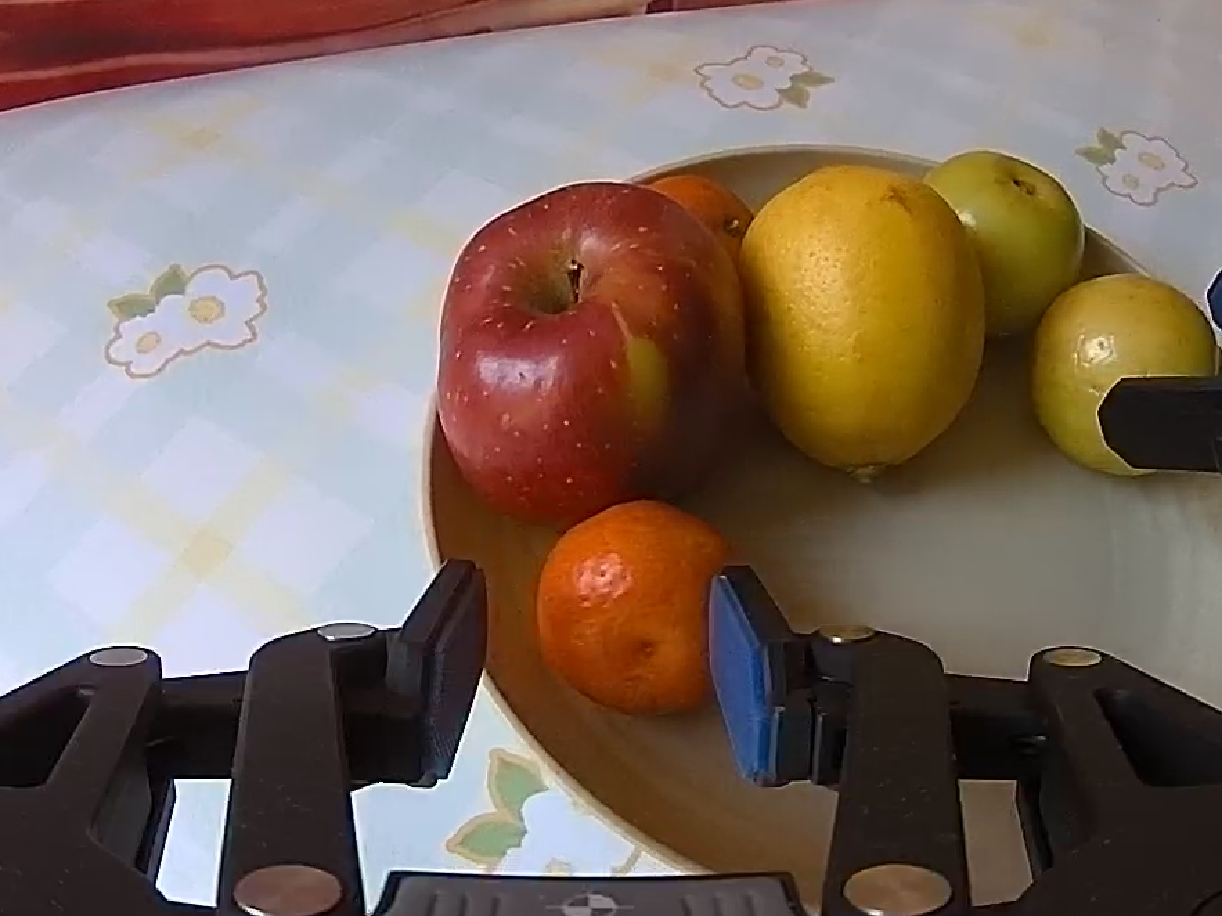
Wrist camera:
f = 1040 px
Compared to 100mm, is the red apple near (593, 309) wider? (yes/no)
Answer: No
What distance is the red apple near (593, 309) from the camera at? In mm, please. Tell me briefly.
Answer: The estimated depth of the red apple near (593, 309) from the camera is 184mm.
